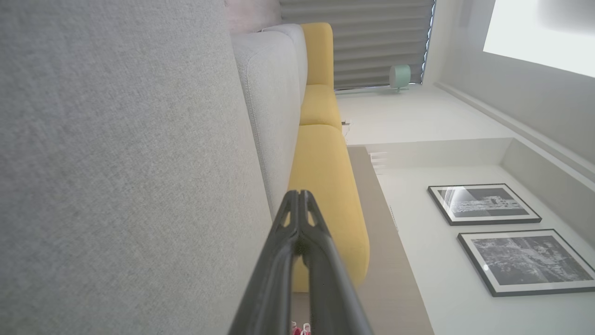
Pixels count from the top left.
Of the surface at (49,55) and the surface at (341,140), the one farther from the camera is the surface at (341,140).
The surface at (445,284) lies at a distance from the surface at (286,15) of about 356.5 cm.
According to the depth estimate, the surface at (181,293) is 19.3 cm from the camera.
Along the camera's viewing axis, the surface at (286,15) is 312.1 cm out.
